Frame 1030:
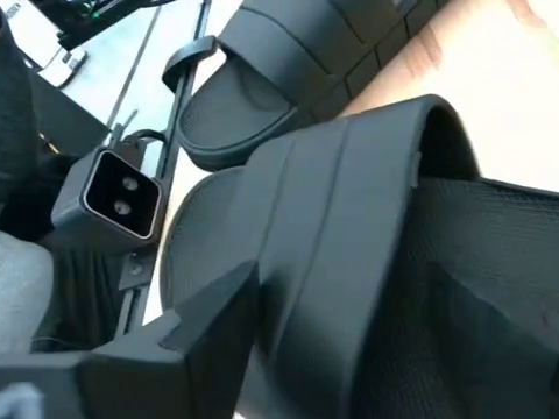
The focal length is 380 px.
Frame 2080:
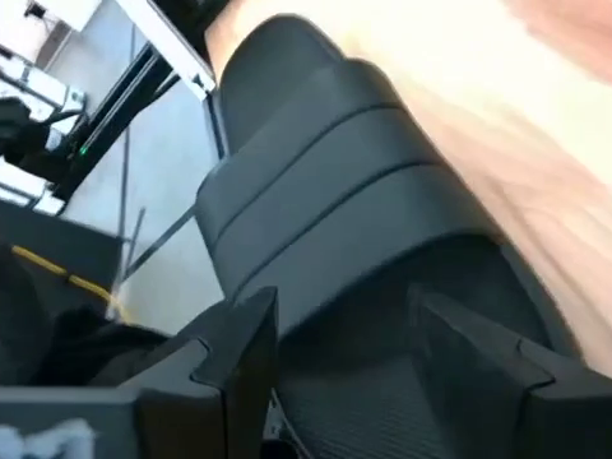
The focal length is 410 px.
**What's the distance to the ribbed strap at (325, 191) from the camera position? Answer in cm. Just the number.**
13.6

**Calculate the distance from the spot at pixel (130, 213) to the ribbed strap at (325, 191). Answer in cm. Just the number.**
242.7

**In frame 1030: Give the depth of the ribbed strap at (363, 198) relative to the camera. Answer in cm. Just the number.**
9.3

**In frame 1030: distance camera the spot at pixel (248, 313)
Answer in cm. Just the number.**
9.0

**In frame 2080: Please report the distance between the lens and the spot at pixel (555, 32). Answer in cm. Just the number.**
15.5

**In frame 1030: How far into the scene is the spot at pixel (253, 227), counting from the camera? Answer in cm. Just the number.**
11.8

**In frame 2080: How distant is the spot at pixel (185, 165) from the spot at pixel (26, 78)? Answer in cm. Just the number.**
236.8

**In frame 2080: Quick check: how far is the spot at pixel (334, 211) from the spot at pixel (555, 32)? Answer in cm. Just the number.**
11.3

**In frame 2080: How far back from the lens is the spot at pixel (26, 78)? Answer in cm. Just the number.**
340.5

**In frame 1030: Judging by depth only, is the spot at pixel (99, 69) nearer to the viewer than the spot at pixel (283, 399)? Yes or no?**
No

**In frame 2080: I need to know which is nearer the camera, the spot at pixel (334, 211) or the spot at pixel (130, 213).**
spot at pixel (334, 211)

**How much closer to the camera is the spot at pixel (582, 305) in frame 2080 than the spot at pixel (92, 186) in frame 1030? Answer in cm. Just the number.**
8.9

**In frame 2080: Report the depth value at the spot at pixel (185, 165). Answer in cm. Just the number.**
210.2

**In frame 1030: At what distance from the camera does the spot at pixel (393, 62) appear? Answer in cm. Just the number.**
20.4

